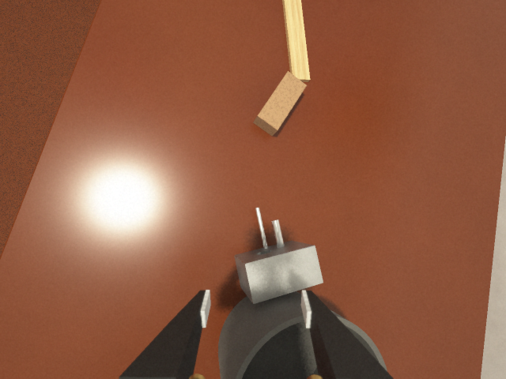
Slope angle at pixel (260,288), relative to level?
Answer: 0°
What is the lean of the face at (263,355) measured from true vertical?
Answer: 90°
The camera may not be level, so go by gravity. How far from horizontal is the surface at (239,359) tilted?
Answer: 90°
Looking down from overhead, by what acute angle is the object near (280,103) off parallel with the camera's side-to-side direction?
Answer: 57°
